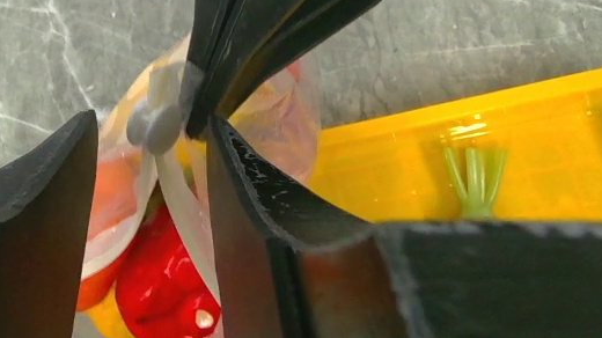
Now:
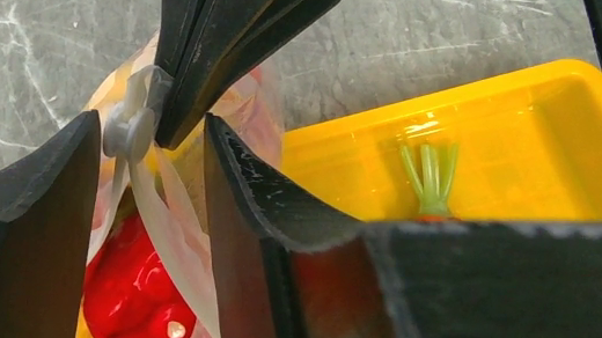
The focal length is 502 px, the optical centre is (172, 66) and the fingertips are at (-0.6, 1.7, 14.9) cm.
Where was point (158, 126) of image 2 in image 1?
[189, 119]
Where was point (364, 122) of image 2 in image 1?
[405, 122]
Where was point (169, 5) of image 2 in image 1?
[202, 2]
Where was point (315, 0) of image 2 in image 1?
out of view
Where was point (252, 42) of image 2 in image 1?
[286, 40]
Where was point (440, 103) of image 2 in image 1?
[488, 105]
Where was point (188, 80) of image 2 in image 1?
[217, 76]
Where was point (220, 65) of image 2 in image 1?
[251, 62]
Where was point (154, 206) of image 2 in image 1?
[182, 198]
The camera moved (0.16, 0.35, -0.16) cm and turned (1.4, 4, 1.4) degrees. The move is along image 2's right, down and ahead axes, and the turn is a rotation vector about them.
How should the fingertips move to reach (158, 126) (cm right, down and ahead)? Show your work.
Same point in image 1: (189, 119)
Lens distortion: small
Corrected for the turn = (189, 119) rotated by (-1.4, -4, -1.4) degrees = (155, 131)
Disparity in y = 131 − 126 = 5 px, too small to triangulate
Depth ≈ 15.2 cm
Right of the camera = (x − centre x) × depth / focal length = (158 − 172) × 15.2 / 502 = -0.4 cm
Down from the camera = (y − centre y) × depth / focal length = (126 − 66) × 15.2 / 502 = 1.8 cm
From the fingertips = (right, down, depth) − fingertips = (-0.4, 1.8, 15.2) − (-0.6, 1.7, 14.9) = (0.2, 0.1, 0.3) cm
Is that point where the fingertips would close? yes
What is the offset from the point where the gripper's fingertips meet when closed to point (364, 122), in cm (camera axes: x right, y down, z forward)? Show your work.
Same point in image 1: (405, 122)
Lens distortion: small
Corrected for the turn = (405, 122) rotated by (-1.4, -4, -1.4) degrees = (366, 127)
Disparity in y = 127 − 122 = 5 px, too small to triangulate
Depth ≈ 33.8 cm
Right of the camera = (x − centre x) × depth / focal length = (364 − 172) × 33.8 / 502 = 12.9 cm
Down from the camera = (y − centre y) × depth / focal length = (122 − 66) × 33.8 / 502 = 3.8 cm
From the fingertips = (right, down, depth) − fingertips = (12.9, 3.8, 33.8) − (-0.6, 1.7, 14.9) = (13.5, 2.1, 18.9) cm
Is that point where the fingertips would close? no
